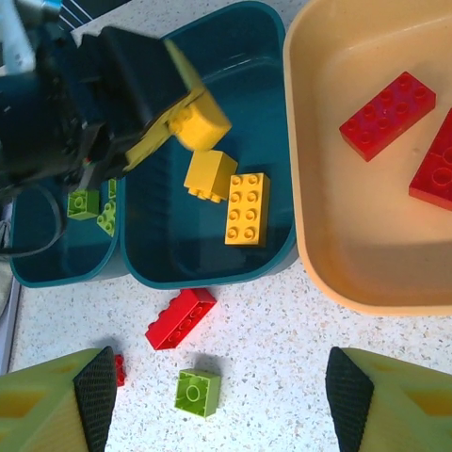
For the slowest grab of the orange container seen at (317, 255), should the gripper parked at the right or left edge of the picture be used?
left

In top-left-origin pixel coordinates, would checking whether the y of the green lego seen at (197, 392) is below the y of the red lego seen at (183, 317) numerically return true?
no

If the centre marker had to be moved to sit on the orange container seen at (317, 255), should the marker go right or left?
right

